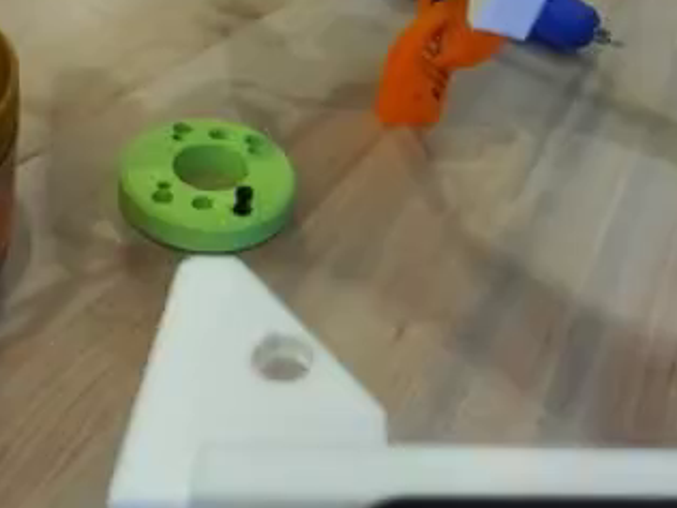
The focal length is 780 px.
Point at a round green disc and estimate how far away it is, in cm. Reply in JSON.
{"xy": [208, 178], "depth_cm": 41.4}
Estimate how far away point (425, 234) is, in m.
0.43
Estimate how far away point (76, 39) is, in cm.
49.7
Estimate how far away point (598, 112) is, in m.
0.58
